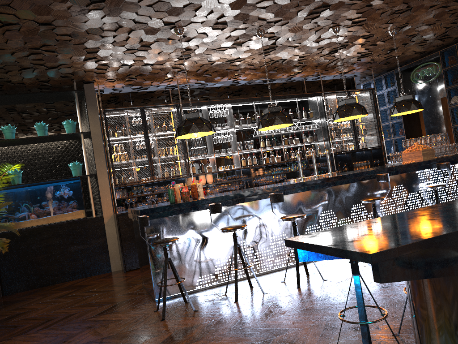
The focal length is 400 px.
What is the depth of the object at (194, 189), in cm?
549.7
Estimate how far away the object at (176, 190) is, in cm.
550.2
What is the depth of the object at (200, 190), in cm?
539.8
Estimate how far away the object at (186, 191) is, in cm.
557.2
